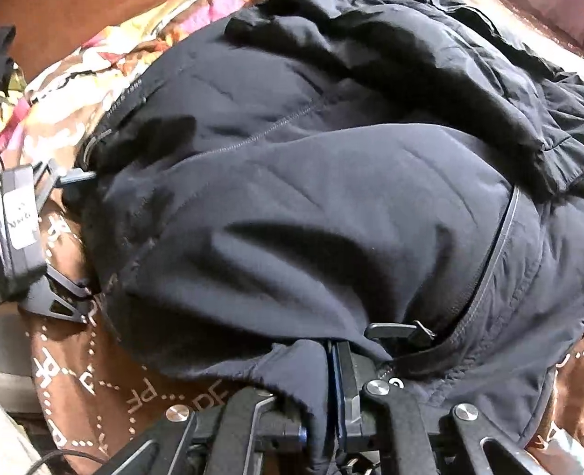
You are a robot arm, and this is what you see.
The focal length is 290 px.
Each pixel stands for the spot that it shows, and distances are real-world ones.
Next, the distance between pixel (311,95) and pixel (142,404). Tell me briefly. Going straight from pixel (311,95) to pixel (142,404) covers 0.310 m.
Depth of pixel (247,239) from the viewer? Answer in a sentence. Seen from the camera, pixel (247,239) lies at a depth of 0.119 m.
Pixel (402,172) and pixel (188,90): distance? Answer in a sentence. In the real scene, pixel (402,172) and pixel (188,90) are separated by 0.183 m, point to point.
